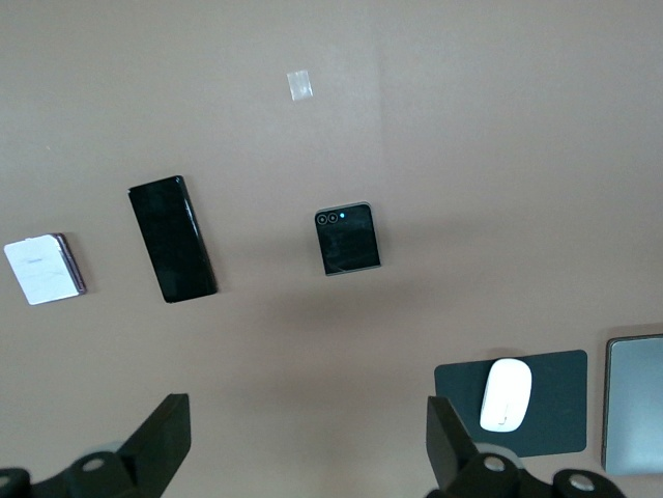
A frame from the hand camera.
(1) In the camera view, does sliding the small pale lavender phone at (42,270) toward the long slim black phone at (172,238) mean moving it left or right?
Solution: right
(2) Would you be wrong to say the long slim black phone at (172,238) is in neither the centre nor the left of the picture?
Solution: yes
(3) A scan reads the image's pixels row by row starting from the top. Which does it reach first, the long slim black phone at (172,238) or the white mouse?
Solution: the long slim black phone
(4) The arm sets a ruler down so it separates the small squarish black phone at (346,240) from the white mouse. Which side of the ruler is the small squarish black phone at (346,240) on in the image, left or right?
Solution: left
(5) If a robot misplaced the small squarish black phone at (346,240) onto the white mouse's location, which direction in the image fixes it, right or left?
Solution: left
